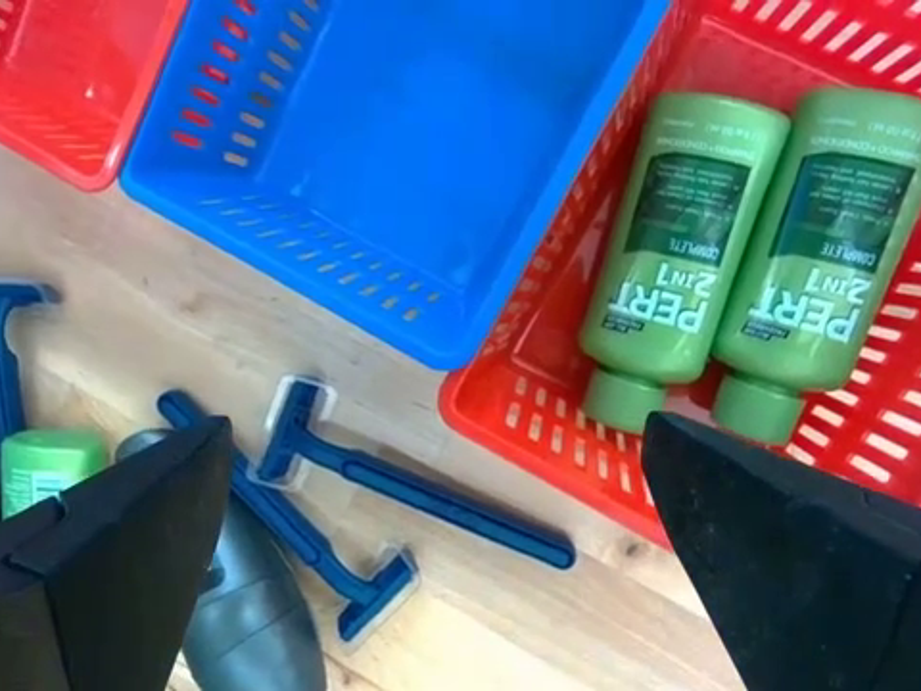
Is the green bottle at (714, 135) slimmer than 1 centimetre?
no
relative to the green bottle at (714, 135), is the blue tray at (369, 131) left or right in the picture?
left
